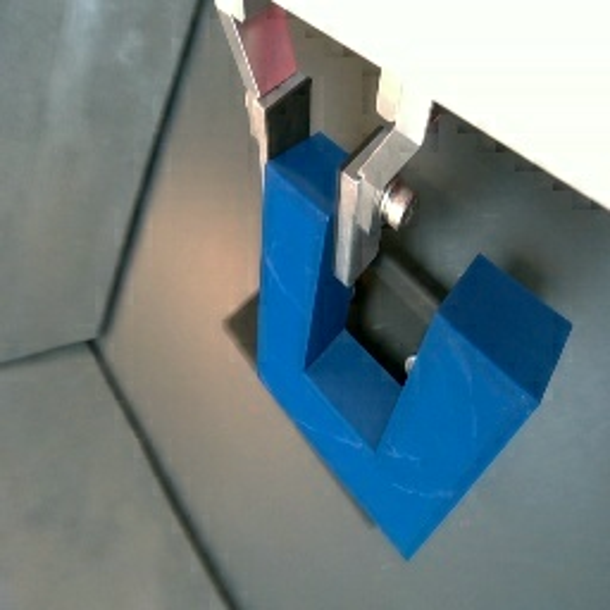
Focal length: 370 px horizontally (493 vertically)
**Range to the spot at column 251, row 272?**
26.1cm.

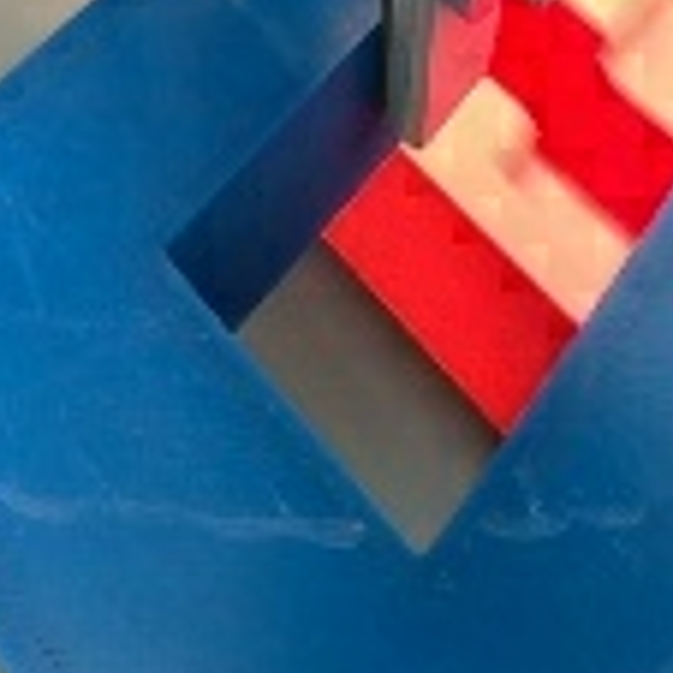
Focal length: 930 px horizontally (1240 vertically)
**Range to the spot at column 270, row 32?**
13.0cm.

